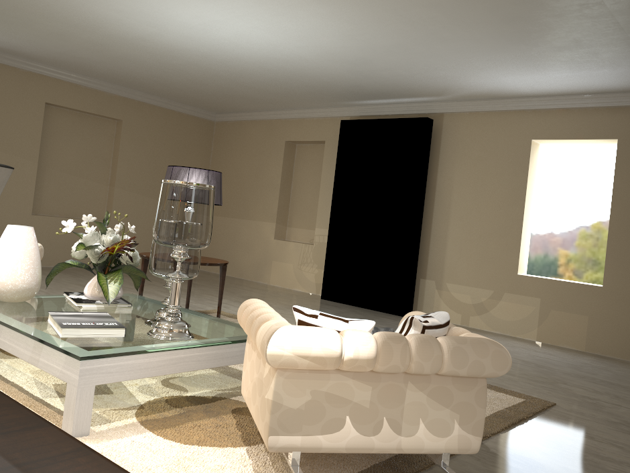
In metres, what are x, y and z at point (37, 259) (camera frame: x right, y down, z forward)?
(-1.42, 0.12, 3.05)

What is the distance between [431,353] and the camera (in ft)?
6.33

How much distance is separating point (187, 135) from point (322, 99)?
8.07 ft

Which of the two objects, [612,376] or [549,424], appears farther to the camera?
[612,376]

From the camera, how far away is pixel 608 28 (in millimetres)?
3840

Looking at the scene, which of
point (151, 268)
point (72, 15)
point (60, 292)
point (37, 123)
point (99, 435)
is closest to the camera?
point (99, 435)

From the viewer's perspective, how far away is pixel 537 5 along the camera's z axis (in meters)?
3.60

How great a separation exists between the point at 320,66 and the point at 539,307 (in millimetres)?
3104

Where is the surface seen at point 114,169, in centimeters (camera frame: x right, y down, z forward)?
(-264, -88, 777)

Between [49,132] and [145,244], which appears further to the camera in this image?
[145,244]

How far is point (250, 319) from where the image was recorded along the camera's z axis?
2.12 meters

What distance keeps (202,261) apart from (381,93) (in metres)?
3.05

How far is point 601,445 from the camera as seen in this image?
2.82 metres

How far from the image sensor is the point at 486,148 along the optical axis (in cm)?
613

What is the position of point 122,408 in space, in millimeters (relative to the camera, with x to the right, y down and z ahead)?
(-816, 725, 2544)

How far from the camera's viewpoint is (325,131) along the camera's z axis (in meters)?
7.52

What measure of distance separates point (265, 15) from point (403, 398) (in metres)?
3.27

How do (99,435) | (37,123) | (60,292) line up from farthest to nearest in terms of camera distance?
(37,123), (60,292), (99,435)

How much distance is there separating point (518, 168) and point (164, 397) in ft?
14.4

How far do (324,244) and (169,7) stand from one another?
3.74 m

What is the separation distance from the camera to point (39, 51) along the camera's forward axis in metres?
6.26

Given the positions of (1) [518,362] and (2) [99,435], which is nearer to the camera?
(2) [99,435]

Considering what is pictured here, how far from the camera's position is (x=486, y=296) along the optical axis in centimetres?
605
